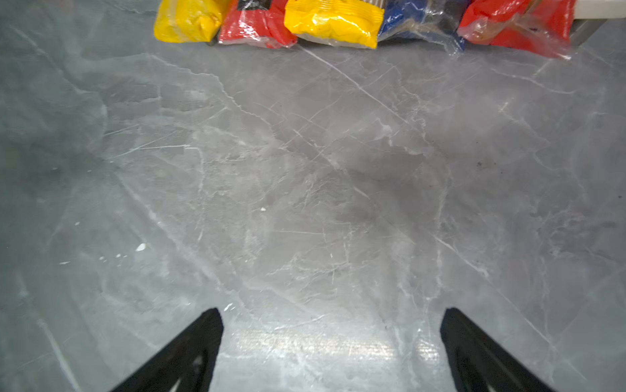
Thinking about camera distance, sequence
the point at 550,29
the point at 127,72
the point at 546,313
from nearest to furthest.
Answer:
the point at 550,29
the point at 546,313
the point at 127,72

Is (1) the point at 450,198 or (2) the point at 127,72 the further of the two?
(2) the point at 127,72

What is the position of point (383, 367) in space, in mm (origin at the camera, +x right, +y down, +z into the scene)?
(72, 163, 228)

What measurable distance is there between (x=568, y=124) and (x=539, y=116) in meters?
0.028

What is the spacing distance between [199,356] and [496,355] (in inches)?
3.94

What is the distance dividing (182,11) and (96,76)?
0.280 m

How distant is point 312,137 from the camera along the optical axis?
0.287m

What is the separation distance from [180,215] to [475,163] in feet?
1.211

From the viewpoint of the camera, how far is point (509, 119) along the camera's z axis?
23.6cm

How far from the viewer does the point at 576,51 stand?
0.230 metres

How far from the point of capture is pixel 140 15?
0.398 m

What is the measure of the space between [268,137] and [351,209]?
14.2 cm

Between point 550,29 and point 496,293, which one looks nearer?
point 550,29

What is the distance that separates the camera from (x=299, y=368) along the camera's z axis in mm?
246

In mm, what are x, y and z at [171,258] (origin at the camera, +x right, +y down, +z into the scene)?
(-184, 76, 305)

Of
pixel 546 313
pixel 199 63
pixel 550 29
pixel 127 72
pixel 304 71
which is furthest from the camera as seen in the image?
pixel 127 72

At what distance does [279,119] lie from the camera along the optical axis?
302mm

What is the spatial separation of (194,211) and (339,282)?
0.209 meters

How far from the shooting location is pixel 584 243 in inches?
8.01

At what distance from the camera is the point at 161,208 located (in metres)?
0.323

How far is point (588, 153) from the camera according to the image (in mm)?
214

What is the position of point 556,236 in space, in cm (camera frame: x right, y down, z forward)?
(24.2, 3.8, 21.0)

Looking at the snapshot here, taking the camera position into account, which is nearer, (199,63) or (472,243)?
(472,243)
